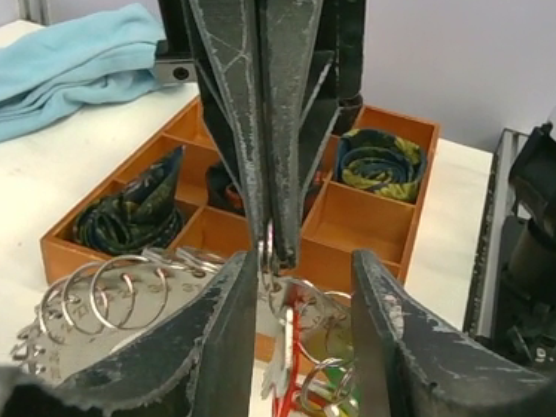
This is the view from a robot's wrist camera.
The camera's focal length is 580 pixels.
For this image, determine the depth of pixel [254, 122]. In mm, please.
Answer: 162
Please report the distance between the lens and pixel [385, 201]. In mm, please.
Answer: 509
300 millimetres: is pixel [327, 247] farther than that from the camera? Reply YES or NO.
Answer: YES
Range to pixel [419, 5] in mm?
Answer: 690
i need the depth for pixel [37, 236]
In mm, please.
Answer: 499
